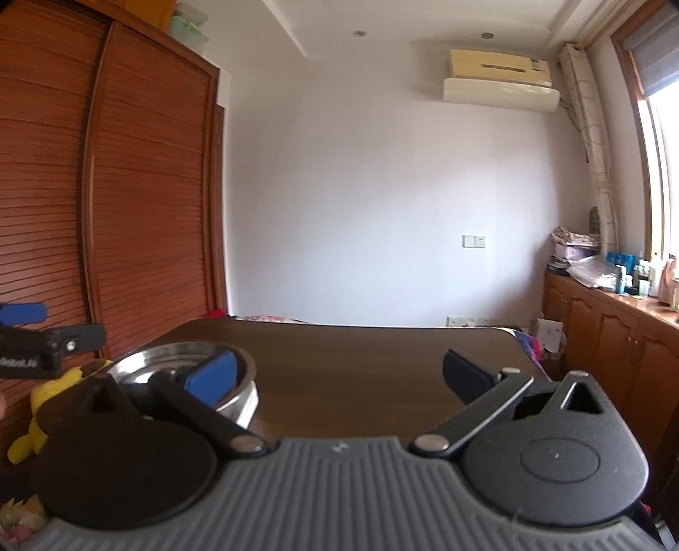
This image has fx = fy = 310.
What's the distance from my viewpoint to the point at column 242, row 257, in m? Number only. 2.544
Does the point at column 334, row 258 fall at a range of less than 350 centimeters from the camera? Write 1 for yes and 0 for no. 1
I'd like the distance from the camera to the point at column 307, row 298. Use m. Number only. 2.469
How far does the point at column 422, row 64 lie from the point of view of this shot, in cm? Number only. 195.1
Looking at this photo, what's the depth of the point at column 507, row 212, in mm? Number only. 2017
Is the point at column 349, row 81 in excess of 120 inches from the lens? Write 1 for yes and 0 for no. 0
